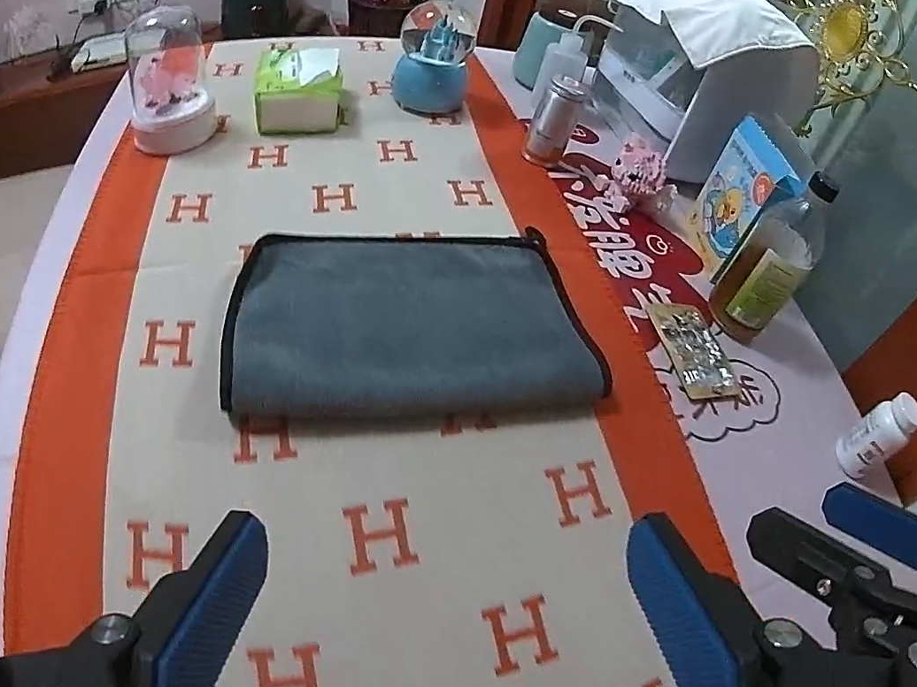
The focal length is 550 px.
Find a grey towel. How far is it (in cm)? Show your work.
Location: (412, 327)
Opposite edges: (222, 331), (581, 323)
Size in the image = sqrt((581 - 222)^2 + (331 - 323)^2) = 359 px
Real size ≈ 29.8 cm
Depth = focal length * real size / size in the image = 550 * 29.8 / 359 = 45.7 cm
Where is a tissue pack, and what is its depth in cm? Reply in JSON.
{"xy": [299, 93], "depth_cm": 55.1}
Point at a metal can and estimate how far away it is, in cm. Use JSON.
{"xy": [556, 119], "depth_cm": 58.8}
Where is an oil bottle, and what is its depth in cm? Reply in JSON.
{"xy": [768, 274], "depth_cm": 45.4}
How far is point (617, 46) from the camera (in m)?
0.678
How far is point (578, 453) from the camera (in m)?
0.410
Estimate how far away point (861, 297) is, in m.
0.623
